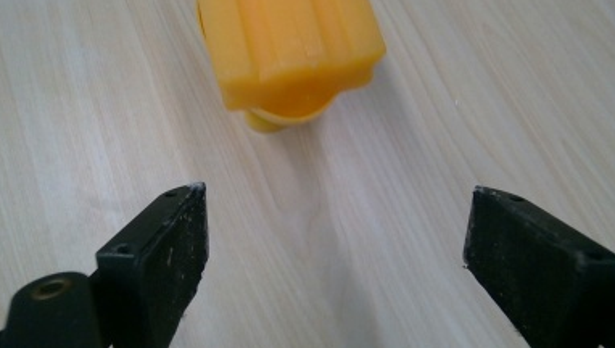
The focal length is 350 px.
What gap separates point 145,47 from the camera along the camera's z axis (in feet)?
0.759

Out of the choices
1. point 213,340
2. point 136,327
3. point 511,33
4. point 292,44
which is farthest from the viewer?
point 511,33

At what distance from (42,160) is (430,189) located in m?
0.236

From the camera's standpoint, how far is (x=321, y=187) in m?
0.214

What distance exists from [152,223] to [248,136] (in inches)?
5.90

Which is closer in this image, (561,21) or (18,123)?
(18,123)

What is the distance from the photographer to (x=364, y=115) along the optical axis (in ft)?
0.754

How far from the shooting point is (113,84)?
22.2cm

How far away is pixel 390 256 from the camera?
205 mm

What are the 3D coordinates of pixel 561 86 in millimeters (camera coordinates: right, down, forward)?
(179, -62, 248)

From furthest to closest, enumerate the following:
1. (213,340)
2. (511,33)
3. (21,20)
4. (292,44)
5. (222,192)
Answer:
(511,33) → (21,20) → (222,192) → (213,340) → (292,44)

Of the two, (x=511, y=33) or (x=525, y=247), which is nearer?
(x=525, y=247)

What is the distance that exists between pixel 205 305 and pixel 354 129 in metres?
0.137

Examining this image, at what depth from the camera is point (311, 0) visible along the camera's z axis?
0.146 m

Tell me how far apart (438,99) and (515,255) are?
0.179 metres

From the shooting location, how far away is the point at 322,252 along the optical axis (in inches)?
7.98

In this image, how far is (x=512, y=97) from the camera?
9.56 inches

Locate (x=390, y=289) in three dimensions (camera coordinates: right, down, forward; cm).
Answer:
(4.7, 6.6, 20.0)

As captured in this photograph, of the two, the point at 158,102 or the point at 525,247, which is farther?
the point at 158,102

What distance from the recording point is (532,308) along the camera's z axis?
0.073m

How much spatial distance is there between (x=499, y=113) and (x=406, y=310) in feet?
0.476

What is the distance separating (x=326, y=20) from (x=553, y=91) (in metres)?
0.194

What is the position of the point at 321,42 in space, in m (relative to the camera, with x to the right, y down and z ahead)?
(0.006, -0.053, 0.142)
